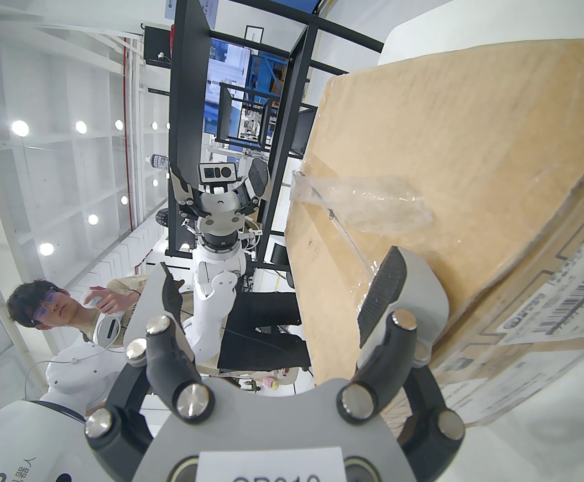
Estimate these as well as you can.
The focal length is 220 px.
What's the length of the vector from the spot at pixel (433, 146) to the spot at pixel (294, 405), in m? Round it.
Roughly 0.12 meters in a straight line.
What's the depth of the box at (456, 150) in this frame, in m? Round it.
It's 0.09 meters away.
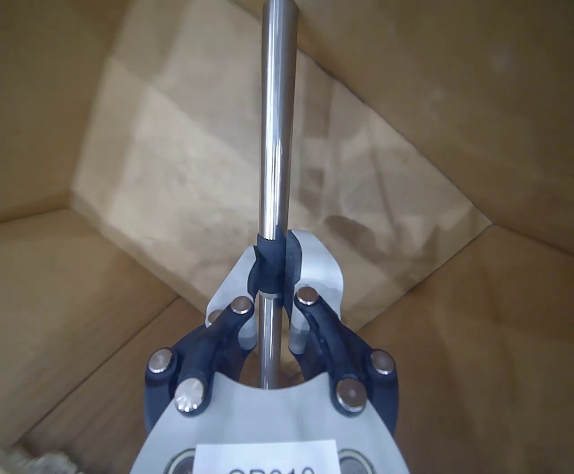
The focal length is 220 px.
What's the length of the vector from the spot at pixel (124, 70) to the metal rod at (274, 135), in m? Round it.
Roughly 0.15 meters in a straight line.
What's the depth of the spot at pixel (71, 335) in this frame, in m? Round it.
It's 0.15 meters away.
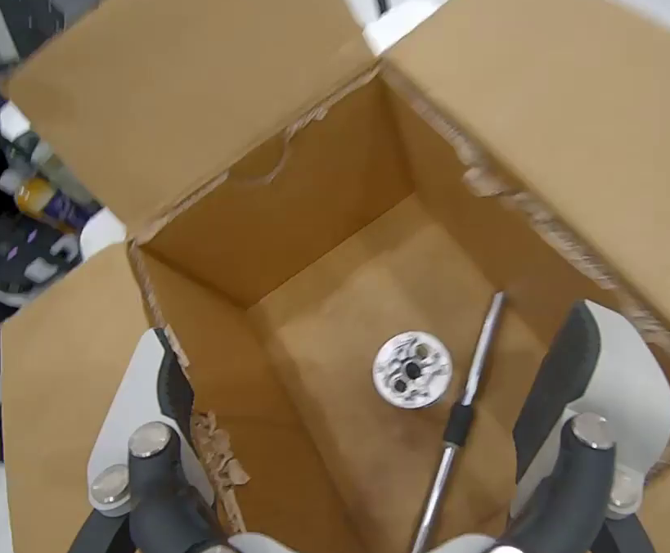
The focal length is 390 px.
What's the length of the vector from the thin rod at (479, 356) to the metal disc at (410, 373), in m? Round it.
Roughly 0.07 meters in a straight line.
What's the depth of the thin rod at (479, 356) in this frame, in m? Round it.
It's 0.32 meters away.
